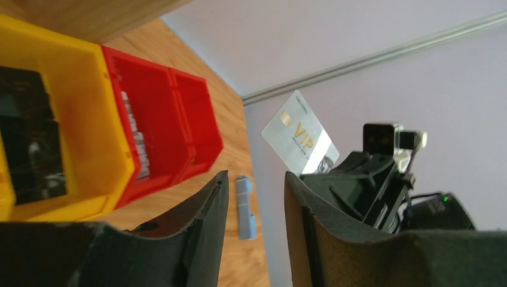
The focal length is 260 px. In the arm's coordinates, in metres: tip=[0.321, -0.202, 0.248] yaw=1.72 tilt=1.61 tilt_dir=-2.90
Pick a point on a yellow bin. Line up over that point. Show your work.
Yellow bin: at (89, 119)
Where the gripper would land: (7, 244)
Offset right in the picture: about -0.021 m, after correcting for the viewing angle (in raw pixels, the point is right of the landing spot)
Offset up in the picture: about 0.120 m
Picture right, in the arm's axes = (cos(yaw), sin(yaw)) = (cos(1.72), sin(1.72)) = (-0.149, 0.989)
Picture up, in the arm's axes = (-sin(yaw), cos(yaw)) = (-0.989, -0.149)
Move = offset right * picture right + offset up * picture up = -0.021 * (-0.149, 0.989) + 0.120 * (-0.989, -0.149) = (-0.116, -0.039) m
Goal = tip + move = (0.321, -0.202) + (-0.116, -0.039) = (0.205, -0.241) m
Length of the move = sqrt((-0.116)^2 + (-0.039)^2) = 0.122 m
Lined up already (within 0.02 m)? 0.122 >= 0.02, so no
